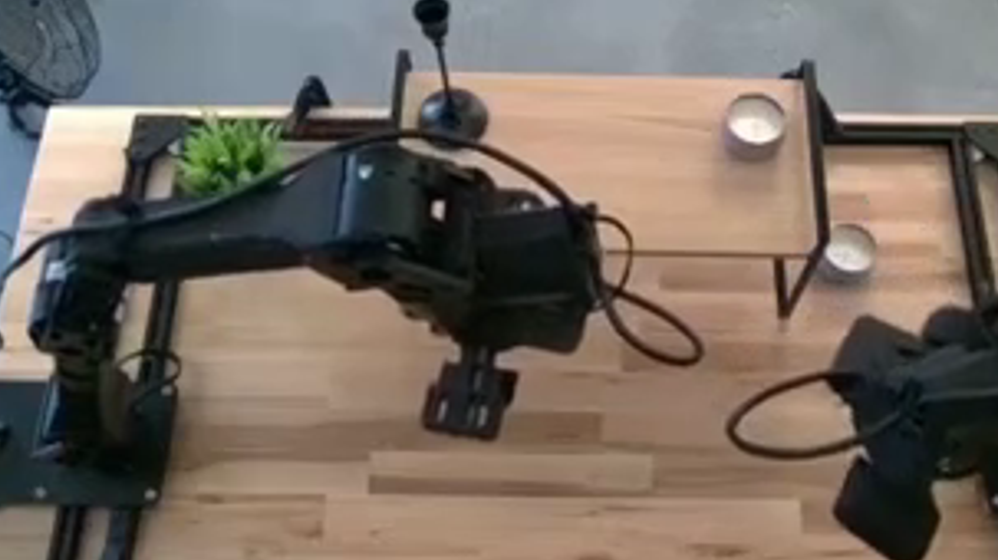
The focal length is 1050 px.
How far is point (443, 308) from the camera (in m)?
0.655
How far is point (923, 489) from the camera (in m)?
0.676
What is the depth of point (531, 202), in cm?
74.9
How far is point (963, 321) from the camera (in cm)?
72.4
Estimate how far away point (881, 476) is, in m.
0.656
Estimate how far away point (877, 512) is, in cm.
64.5
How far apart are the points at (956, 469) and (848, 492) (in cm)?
7.7
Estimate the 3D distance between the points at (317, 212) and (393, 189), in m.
0.045
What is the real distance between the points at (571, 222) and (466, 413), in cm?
17.4
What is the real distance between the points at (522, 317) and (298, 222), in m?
0.174
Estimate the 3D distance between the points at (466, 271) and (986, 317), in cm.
29.1
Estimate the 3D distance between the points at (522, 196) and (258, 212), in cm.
21.0
